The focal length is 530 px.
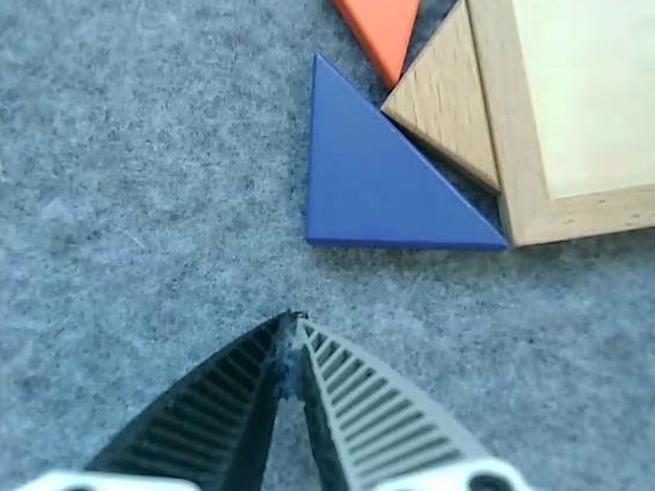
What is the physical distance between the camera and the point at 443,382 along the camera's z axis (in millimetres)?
127

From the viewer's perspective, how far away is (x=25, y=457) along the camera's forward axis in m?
0.14

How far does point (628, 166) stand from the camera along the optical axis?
120 mm

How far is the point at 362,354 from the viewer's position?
0.10 meters

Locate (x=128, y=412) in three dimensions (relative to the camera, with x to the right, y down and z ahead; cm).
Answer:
(-5.0, 4.2, 13.4)

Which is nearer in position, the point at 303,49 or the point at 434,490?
the point at 434,490

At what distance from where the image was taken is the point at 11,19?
0.458 feet

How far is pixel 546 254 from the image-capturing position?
0.413 ft

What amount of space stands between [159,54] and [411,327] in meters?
0.09

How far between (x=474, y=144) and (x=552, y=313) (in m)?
0.04

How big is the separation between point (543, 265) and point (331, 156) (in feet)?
0.18

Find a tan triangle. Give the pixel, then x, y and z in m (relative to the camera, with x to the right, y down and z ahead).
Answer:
(453, 110), at (0.029, -0.031, 0.120)

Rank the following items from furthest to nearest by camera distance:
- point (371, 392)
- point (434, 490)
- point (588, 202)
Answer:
point (588, 202)
point (371, 392)
point (434, 490)

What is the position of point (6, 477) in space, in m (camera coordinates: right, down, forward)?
(-0.083, 0.060, 0.136)

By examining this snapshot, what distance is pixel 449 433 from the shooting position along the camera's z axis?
0.277ft

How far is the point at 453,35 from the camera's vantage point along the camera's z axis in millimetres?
121

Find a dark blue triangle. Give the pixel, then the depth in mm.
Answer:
(371, 180), 120 mm

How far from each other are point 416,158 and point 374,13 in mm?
35

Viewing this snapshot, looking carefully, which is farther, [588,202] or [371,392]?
[588,202]
